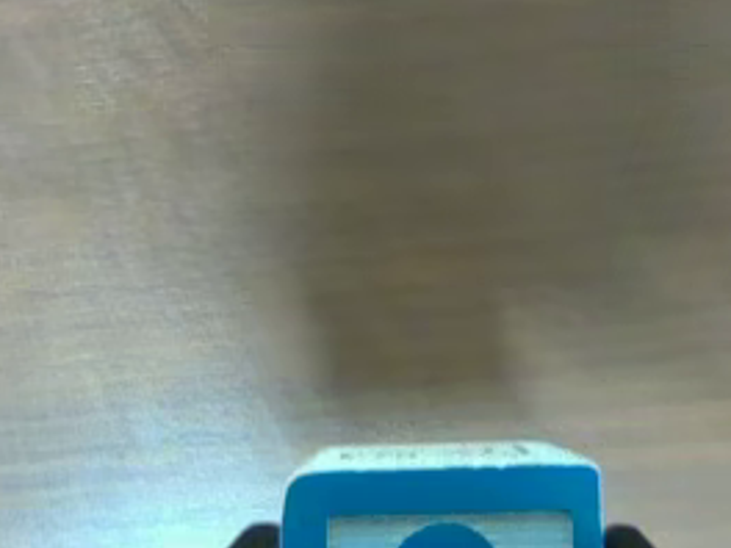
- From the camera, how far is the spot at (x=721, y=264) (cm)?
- 14.1 centimeters.
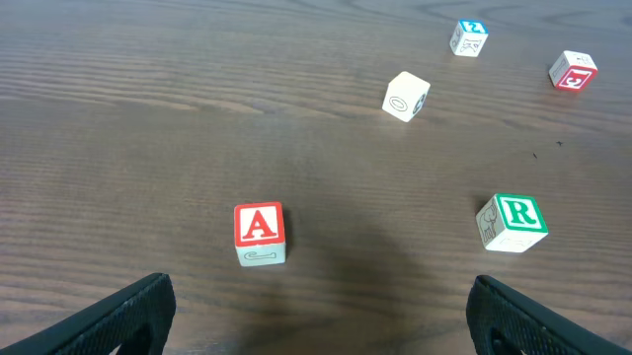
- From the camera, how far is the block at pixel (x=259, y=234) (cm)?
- 19.2 centimeters.
